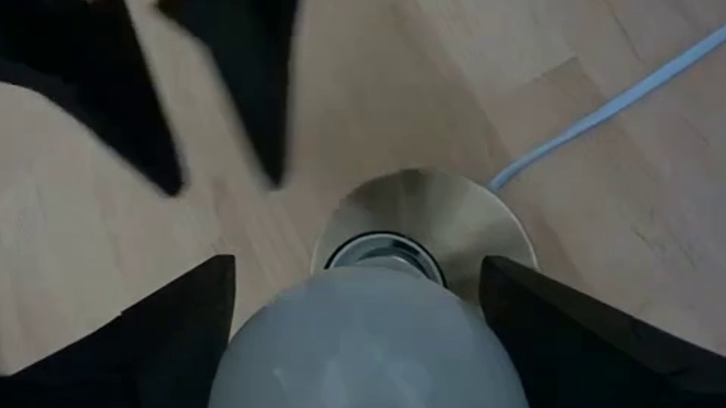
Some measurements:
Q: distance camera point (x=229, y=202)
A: About 262 mm
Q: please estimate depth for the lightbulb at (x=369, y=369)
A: About 76 mm
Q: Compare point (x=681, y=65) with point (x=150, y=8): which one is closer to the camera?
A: Point (x=681, y=65)
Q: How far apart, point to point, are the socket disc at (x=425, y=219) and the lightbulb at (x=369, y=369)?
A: About 157 mm
